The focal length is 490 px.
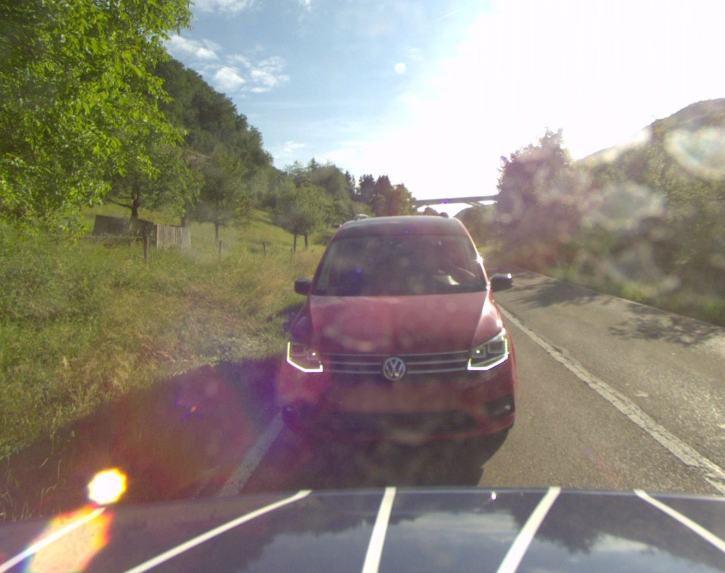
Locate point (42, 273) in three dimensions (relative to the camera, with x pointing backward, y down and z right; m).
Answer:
(-7.84, -0.22, -4.90)

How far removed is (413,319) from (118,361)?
405 cm

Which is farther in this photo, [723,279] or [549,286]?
[549,286]

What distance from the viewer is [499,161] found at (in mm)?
32175

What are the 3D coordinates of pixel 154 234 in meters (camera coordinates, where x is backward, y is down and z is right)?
(-16.81, -1.80, -6.94)

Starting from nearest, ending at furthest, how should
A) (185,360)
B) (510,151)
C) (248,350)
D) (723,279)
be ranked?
(185,360) < (248,350) < (723,279) < (510,151)

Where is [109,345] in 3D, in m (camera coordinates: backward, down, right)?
(-6.13, 0.69, -3.01)

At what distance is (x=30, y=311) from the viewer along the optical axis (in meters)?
6.91

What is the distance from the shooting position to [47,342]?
6.34 m

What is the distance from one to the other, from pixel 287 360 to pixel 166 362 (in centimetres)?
334

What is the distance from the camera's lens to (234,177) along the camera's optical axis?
83.6 feet

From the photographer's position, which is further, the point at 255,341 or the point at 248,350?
the point at 255,341

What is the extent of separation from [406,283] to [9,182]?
6.77m

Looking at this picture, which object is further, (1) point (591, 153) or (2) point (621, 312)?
(1) point (591, 153)

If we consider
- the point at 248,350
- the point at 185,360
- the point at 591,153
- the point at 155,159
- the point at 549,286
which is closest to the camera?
the point at 185,360

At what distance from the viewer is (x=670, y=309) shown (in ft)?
30.4

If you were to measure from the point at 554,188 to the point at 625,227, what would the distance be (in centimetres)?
1157

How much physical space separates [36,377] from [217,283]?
674cm

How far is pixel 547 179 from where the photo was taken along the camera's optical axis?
3187 cm

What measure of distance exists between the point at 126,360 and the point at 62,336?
40.6 inches

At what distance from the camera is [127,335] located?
7.13 meters

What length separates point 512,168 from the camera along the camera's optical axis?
3122 centimetres

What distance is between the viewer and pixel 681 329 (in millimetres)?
7776
